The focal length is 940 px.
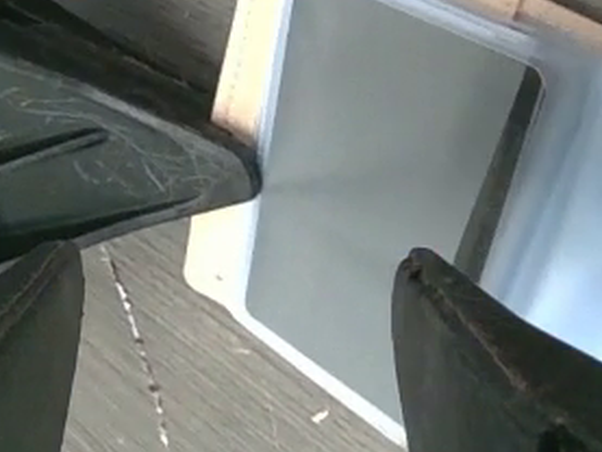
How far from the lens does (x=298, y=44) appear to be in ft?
0.62

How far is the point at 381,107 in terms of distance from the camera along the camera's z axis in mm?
183

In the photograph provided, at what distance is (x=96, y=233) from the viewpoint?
21.2 cm

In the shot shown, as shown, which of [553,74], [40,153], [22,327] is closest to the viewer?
[22,327]

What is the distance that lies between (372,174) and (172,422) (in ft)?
0.42

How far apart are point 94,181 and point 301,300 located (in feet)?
0.18

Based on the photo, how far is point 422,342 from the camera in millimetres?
125

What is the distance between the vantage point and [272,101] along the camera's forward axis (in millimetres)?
198

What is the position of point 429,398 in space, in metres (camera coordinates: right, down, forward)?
(0.016, 0.022, 0.122)

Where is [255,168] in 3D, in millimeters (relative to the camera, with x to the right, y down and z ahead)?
(-10, -13, 205)

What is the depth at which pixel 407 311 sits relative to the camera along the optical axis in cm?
13.5

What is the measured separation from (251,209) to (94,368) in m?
0.12

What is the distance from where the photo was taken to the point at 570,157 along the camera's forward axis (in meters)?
0.17

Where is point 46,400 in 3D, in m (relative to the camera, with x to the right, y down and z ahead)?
(-0.034, 0.023, 0.124)

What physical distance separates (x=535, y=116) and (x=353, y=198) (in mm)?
44

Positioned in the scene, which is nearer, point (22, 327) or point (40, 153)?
point (22, 327)

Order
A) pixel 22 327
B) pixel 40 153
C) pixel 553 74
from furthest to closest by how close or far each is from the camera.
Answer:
pixel 40 153, pixel 553 74, pixel 22 327

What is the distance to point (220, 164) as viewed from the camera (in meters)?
0.20

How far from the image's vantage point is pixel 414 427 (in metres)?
0.13

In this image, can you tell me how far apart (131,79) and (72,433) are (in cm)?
16.9

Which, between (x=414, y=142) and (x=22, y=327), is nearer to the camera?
(x=22, y=327)
